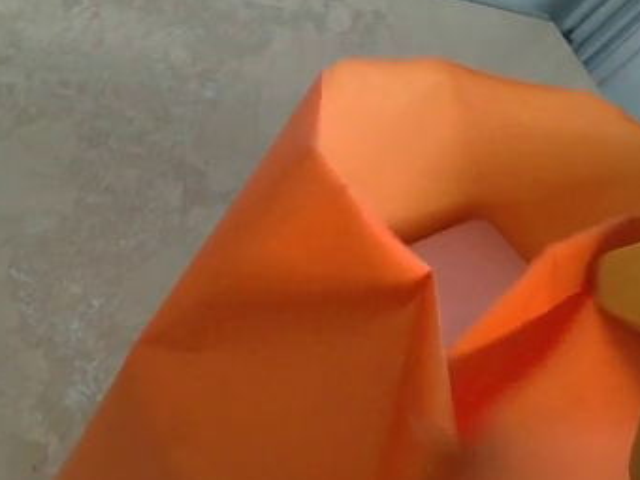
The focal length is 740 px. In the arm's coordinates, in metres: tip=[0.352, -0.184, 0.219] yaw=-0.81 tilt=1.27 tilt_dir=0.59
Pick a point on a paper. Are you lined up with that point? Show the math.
Paper: at (272, 477)
Going straight down, the gripper lands: below the image
Error right in the image: about 0.028 m
Error up in the image: about 0.016 m
Image right, in the arm's axes = (cos(yaw), sin(yaw)) = (cos(-0.81), sin(-0.81)) = (0.689, -0.724)
Image up, in the arm's axes = (-sin(yaw), cos(yaw)) = (0.724, 0.689)
Move = error right * image right + error up * image up = 0.028 * (0.689, -0.724) + 0.016 * (0.724, 0.689) = (0.031, -0.009) m
New position = tip + move = (0.352, -0.184) + (0.031, -0.009) = (0.383, -0.193) m
Length of the move = sqrt(0.031^2 + (-0.009)^2) = 0.032 m
Lined up (within 0.02 m)? 0.032 >= 0.02, so no
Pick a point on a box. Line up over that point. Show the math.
Box: at (480, 270)
Going straight down, the gripper lands: below the image
Error right in the image: about 0.096 m
Error up in the image: about 0.088 m
Image right, in the arm's axes = (cos(yaw), sin(yaw)) = (cos(-0.81), sin(-0.81)) = (0.689, -0.724)
Image up, in the arm's axes = (-sin(yaw), cos(yaw)) = (0.724, 0.689)
Move = error right * image right + error up * image up = 0.096 * (0.689, -0.724) + 0.088 * (0.724, 0.689) = (0.130, -0.009) m
New position = tip + move = (0.352, -0.184) + (0.130, -0.009) = (0.482, -0.193) m
Length of the move = sqrt(0.130^2 + (-0.009)^2) = 0.130 m
Lined up to begin with (within 0.02 m)? 0.130 >= 0.02, so no
